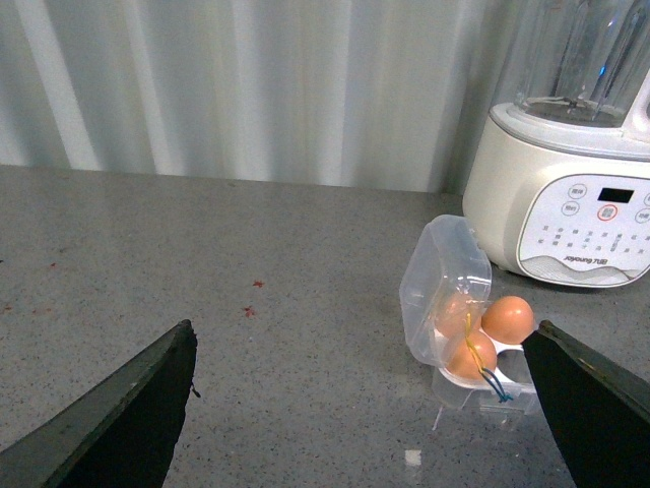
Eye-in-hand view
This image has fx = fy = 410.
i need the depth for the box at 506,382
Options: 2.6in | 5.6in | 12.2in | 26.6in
12.2in

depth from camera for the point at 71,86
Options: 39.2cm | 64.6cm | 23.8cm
64.6cm

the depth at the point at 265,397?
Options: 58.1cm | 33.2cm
33.2cm

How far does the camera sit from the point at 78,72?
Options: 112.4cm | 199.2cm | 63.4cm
63.4cm

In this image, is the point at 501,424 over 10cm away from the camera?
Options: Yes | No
Yes

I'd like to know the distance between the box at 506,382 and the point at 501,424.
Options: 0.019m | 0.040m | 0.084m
0.040m

